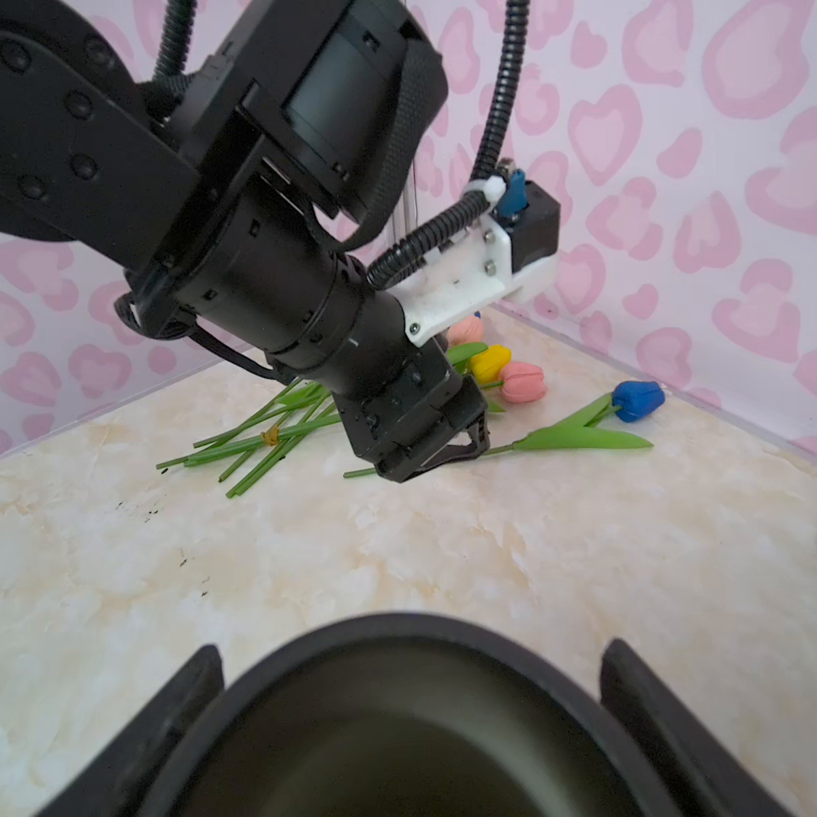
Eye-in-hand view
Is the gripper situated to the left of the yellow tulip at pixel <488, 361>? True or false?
true

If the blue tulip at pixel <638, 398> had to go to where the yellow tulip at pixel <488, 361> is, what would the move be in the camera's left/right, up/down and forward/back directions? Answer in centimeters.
11.9 left, 3.4 up, 4.9 forward

